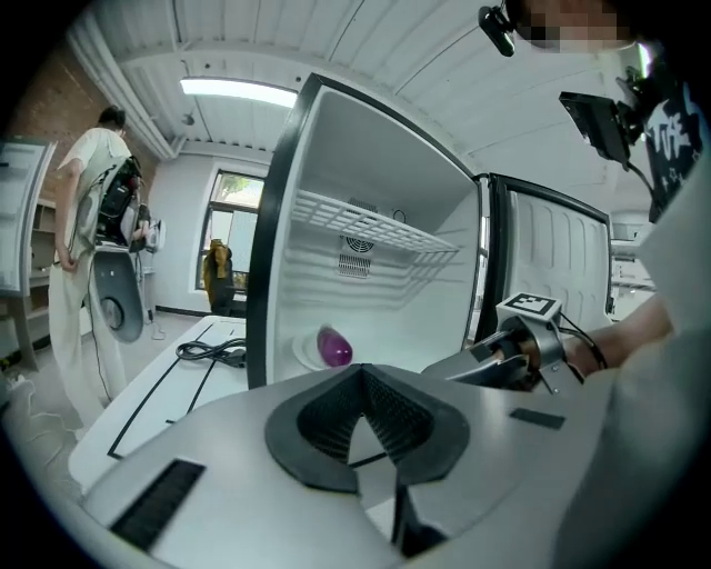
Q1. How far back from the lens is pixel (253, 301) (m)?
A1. around 0.151 metres

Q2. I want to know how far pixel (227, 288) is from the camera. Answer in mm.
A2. around 1630 millimetres

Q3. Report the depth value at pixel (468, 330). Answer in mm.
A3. around 325 millimetres

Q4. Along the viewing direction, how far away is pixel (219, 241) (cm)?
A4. around 158.7 centimetres

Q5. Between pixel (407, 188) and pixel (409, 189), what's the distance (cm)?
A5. around 0.8 centimetres

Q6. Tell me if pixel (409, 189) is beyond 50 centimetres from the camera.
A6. no

